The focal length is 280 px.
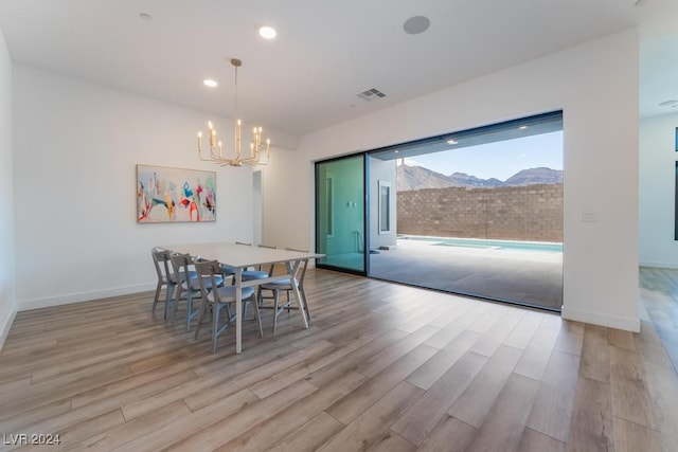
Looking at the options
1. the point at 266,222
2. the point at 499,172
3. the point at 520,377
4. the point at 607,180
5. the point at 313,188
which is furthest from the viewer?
the point at 499,172

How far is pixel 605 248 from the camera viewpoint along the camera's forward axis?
294cm

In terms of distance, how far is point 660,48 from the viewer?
127 inches

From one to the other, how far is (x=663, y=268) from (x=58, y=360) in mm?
9490

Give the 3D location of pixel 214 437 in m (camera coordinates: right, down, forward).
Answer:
(-0.66, 1.12, 1.46)

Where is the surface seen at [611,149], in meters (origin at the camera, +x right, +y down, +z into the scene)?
(2.84, -0.79, 2.89)

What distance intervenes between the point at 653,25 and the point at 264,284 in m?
4.68

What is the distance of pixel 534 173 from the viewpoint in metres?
10.1

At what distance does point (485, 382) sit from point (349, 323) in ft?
4.74

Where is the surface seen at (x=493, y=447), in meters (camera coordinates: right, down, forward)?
(0.78, 1.12, 1.41)

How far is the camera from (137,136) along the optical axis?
4328 mm

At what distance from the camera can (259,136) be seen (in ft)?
10.9

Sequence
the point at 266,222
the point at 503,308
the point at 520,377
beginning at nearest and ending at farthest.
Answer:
1. the point at 520,377
2. the point at 503,308
3. the point at 266,222

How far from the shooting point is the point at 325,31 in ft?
9.36

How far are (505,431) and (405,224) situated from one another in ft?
40.0

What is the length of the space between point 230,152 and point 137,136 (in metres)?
1.47

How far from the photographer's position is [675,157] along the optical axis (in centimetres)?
547

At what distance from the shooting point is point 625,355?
7.61ft

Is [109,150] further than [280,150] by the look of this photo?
No

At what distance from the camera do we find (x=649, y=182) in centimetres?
572

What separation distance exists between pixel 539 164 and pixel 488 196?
2.83 meters

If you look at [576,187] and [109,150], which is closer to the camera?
[576,187]

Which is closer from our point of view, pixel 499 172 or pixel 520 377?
pixel 520 377
